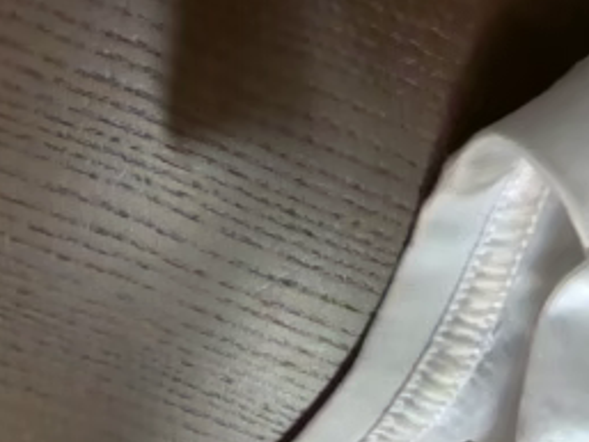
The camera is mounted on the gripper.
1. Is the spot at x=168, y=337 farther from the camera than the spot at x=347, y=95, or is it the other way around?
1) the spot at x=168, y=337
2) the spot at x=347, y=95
1)
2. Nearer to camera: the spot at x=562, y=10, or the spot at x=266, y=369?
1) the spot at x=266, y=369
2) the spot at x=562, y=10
2)
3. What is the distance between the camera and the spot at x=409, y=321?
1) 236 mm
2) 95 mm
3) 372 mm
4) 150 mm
4)
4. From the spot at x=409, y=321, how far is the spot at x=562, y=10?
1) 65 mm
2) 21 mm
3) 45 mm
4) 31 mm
1)
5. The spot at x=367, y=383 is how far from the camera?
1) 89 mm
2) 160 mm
2)
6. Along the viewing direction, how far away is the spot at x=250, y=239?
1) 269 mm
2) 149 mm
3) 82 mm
2)
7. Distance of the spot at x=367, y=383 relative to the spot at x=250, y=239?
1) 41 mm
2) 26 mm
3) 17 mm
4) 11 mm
1)
